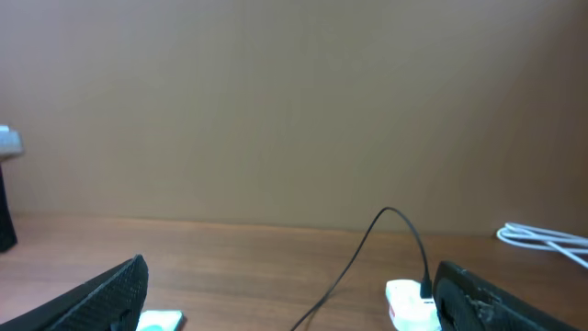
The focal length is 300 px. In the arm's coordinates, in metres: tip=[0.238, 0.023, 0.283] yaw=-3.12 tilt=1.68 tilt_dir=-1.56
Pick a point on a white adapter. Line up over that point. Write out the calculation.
White adapter: pixel (413, 309)
Spot straight below the gripper: below the image
Gap right in the image ≈ 0.151 m
Gap up in the image ≈ 0.232 m
Image right, in the arm's axes = (cos(yaw), sin(yaw)) = (cos(-3.12), sin(-3.12)) = (-1.000, -0.022)
Image up, in the arm's axes = (-sin(yaw), cos(yaw)) = (0.022, -1.000)
Move = gap right · image right + gap up · image up = 0.151 · (-1.000, -0.022) + 0.232 · (0.022, -1.000) = (-0.146, -0.235) m
New position = tip + move = (0.238, 0.023) + (-0.146, -0.235) = (0.092, -0.212) m
Distance to move = √((-0.146)² + (-0.235)²) = 0.277 m
Already lined up (within 0.02 m)? 0.277 ≥ 0.02, so no
